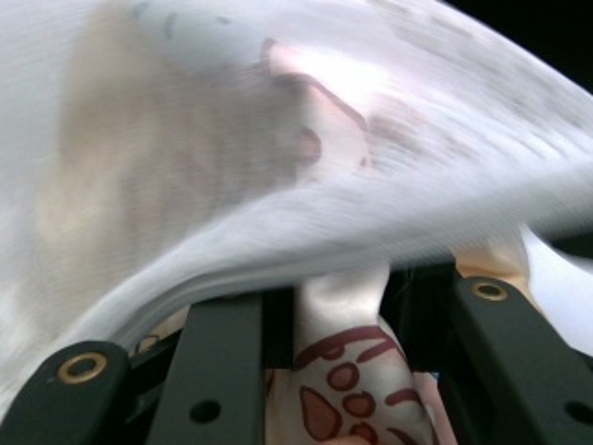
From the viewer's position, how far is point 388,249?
74mm

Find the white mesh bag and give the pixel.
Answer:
(178, 167)

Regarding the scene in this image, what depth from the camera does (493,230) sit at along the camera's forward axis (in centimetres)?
7.6

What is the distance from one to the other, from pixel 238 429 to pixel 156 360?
0.091 ft

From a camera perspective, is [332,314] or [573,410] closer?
[573,410]

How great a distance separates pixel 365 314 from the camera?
0.075 metres

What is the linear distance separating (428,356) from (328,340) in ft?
0.074

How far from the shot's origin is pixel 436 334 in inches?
3.12

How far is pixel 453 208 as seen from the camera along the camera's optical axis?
7.4cm

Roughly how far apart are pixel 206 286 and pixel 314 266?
0.066 feet

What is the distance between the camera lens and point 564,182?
7.7 cm

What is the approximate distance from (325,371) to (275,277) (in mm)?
20

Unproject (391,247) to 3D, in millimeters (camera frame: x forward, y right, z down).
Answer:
(74, 17, 5)

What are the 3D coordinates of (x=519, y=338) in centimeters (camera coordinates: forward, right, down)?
(6.2, 3.4, 1.8)

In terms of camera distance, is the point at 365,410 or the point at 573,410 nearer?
the point at 573,410

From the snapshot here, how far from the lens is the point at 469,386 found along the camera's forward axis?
0.070m

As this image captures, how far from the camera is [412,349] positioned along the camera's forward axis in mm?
81
